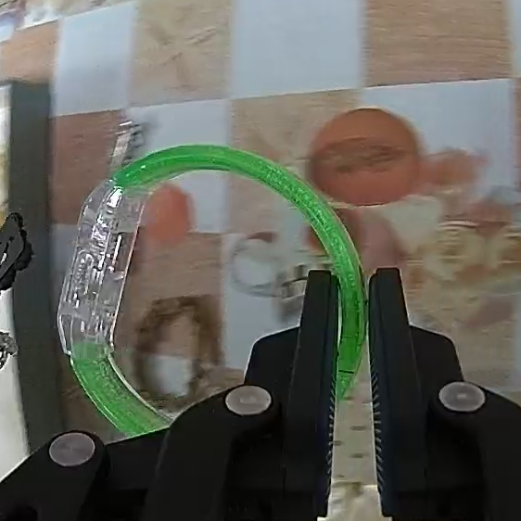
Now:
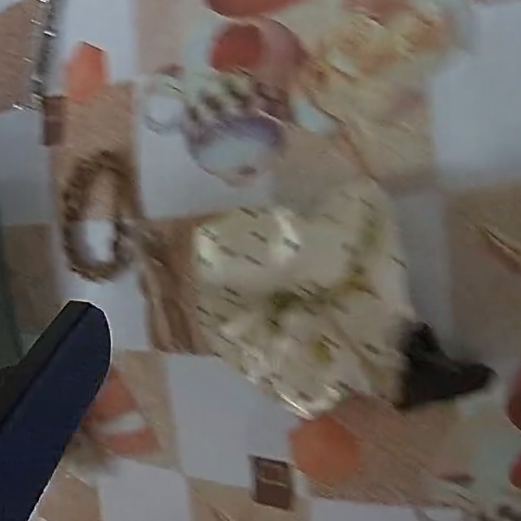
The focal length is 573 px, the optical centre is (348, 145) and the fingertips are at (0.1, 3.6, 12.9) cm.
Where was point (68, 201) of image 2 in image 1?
[142, 334]
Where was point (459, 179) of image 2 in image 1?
out of view
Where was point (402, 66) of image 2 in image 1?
[493, 279]
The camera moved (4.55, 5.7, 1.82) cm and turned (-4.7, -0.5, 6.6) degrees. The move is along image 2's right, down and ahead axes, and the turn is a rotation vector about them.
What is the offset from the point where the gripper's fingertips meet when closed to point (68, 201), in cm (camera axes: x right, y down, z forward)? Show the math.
Same point in image 1: (142, 334)
Lens distortion: too large to triangulate
Estimated depth ~ 26.3 cm
Right of the camera ~ -14.1 cm
Down from the camera ~ 2.8 cm
Offset = (right, down, depth) - fingertips = (-14.1, 2.8, 26.3) - (0.1, 3.6, 12.9) = (-14.2, -0.8, 13.4) cm
Is that point where the fingertips would close? no
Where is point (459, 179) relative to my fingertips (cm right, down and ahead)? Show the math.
Same point in image 1: out of view, so can't triangulate
Estimated depth ~ 19.7 cm
Right of the camera = (x - centre x) * depth / focal length = (459 - 348) * 19.7 / 573 = 3.8 cm
Down from the camera = (y - centre y) * depth / focal length = (179 - 145) * 19.7 / 573 = 1.2 cm
Offset = (right, down, depth) - fingertips = (3.8, 1.2, 19.7) - (0.1, 3.6, 12.9) = (3.7, -2.4, 6.8) cm
Is that point where the fingertips would close? no
